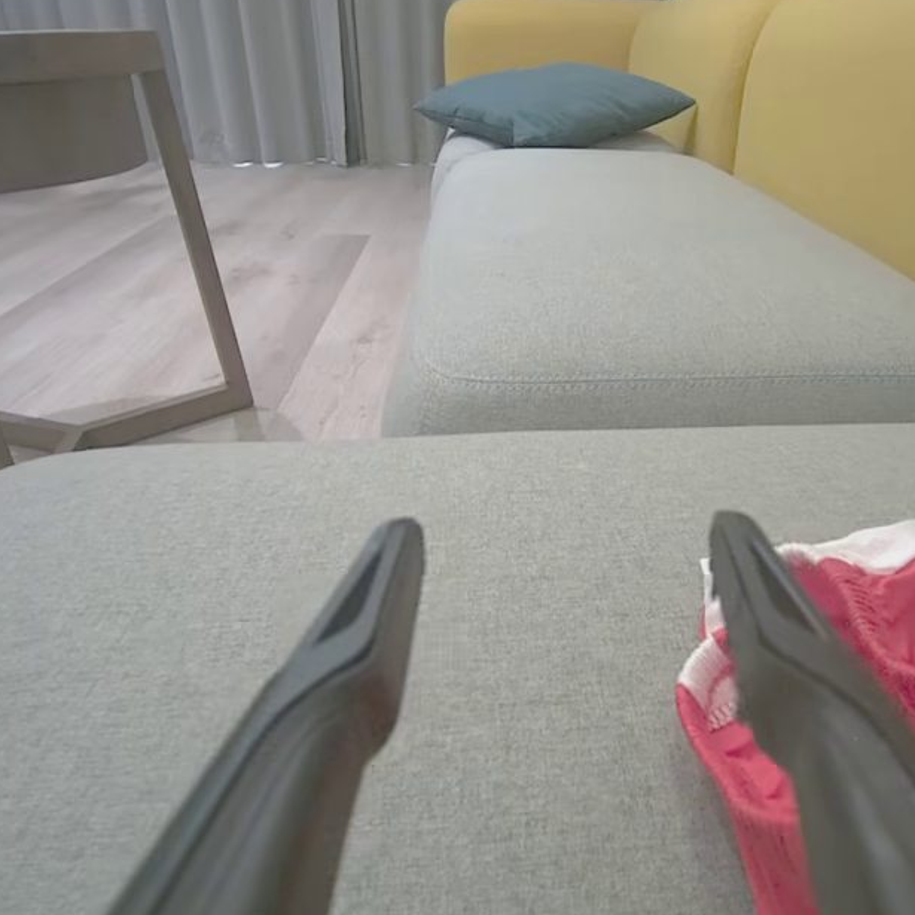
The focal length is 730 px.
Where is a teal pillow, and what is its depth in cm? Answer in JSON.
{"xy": [566, 103], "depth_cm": 153.4}
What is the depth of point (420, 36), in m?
3.20
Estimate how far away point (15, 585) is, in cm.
29.2
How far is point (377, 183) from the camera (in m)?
2.97
